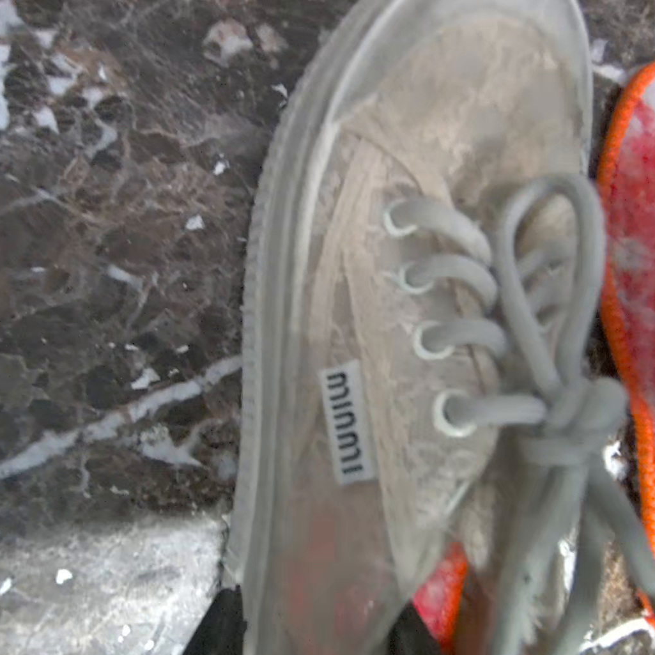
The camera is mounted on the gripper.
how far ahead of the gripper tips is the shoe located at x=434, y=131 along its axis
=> 6.3 cm
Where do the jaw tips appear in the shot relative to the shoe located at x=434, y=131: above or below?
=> below
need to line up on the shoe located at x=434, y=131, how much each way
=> 3.5 cm to the right, 8.7 cm up
